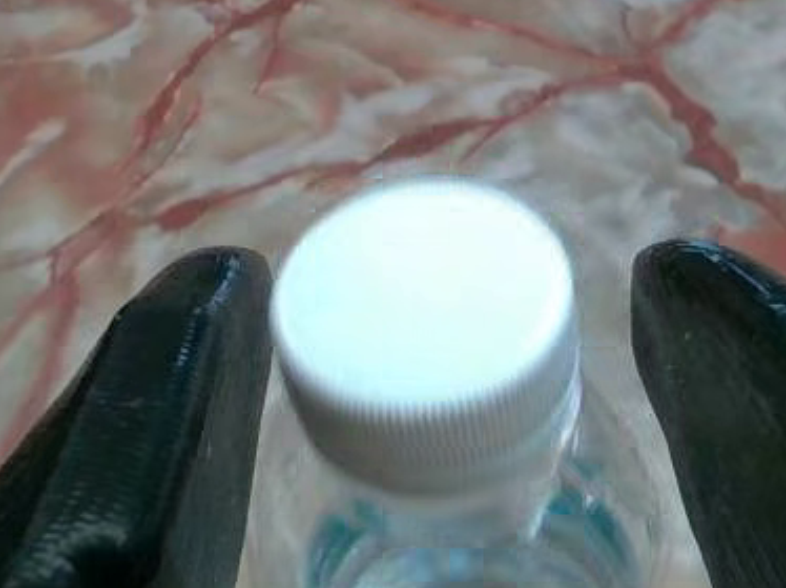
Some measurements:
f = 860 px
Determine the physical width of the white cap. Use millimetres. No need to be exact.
29
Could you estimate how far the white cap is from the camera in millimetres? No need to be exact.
83
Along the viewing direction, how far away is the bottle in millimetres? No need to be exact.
81
